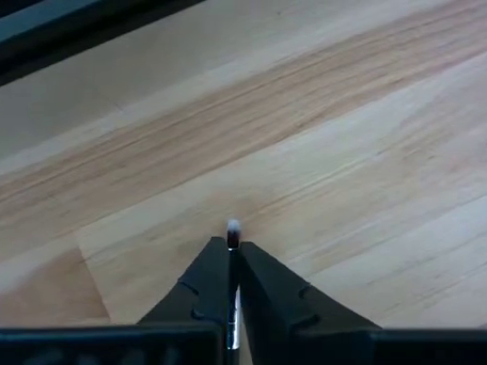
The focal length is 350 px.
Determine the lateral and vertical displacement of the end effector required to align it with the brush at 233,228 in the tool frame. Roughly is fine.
left by 0.00 m and up by 0.01 m
